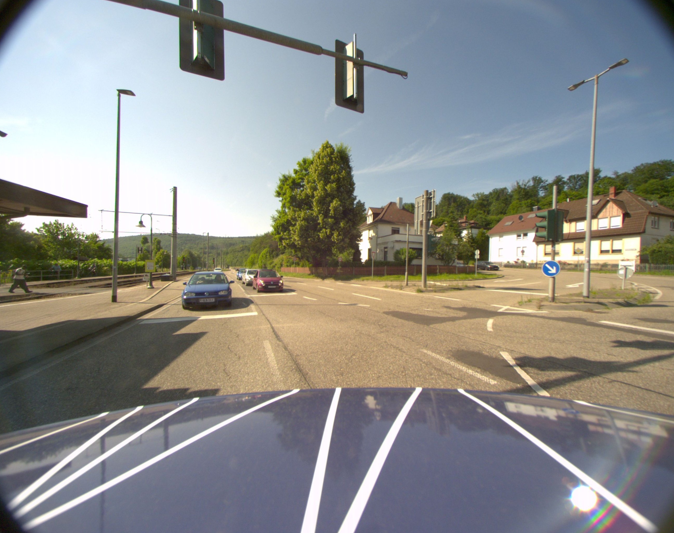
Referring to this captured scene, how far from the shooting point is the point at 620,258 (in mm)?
30382

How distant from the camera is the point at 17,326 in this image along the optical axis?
21.9 feet

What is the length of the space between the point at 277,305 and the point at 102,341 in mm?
5851

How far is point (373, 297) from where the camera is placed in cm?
1309

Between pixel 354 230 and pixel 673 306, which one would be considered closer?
pixel 673 306

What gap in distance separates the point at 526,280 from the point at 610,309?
1746cm

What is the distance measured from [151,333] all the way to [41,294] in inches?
679

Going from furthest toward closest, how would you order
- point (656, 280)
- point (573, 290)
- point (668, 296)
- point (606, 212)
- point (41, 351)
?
point (606, 212), point (656, 280), point (573, 290), point (668, 296), point (41, 351)

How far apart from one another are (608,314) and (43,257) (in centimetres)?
5158

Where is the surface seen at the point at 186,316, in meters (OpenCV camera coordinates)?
(-5.30, 1.77, 8.37)

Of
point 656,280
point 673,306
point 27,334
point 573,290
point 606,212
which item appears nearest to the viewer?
point 27,334

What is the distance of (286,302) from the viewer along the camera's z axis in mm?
11533

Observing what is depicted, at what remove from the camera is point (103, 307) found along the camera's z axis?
9941mm

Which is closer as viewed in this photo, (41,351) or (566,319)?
(41,351)

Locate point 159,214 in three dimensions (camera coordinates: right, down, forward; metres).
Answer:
(-20.07, -5.79, 27.06)

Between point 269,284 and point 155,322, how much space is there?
24.3ft

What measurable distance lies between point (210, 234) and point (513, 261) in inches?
2661

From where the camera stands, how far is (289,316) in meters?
8.13

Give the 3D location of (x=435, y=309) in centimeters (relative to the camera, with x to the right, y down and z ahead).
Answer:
(387, 168, 926)

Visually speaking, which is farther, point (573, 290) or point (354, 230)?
point (354, 230)

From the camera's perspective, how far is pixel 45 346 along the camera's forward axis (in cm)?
502

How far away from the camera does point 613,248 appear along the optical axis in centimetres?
3117

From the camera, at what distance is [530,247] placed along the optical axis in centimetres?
4078
